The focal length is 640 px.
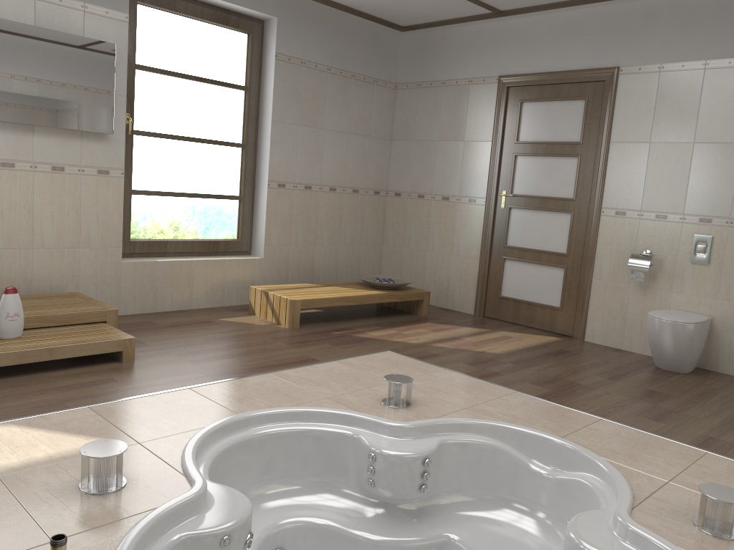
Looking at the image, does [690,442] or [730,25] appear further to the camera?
[730,25]

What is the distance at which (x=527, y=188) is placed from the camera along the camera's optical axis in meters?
5.43

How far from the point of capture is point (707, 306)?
175 inches

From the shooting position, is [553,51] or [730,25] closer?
[730,25]

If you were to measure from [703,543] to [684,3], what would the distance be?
3842mm

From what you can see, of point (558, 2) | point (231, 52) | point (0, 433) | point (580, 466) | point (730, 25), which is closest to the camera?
point (0, 433)

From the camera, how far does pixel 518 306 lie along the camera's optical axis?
18.1 feet

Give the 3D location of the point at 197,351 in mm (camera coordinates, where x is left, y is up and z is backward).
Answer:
(1036, -471, -3884)

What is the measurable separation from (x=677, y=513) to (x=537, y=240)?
10.9 ft

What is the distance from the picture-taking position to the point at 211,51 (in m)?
5.09

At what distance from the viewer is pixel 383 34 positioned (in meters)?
6.16

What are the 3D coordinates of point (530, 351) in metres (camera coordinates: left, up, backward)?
(-1.17, -0.55, -4.57)

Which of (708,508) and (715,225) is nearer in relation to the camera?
(708,508)

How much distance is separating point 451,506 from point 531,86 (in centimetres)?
372

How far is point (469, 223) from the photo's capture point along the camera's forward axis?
583 cm

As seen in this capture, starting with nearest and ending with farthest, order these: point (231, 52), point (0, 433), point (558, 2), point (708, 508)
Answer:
point (708, 508) → point (0, 433) → point (558, 2) → point (231, 52)

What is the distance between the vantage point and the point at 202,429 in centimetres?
266

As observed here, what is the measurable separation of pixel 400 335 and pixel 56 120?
276 cm

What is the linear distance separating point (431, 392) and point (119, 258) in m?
2.55

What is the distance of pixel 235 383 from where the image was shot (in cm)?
334

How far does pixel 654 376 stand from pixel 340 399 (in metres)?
2.24

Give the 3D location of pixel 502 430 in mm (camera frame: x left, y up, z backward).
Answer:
(-636, -734, -2992)

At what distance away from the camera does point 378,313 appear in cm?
556
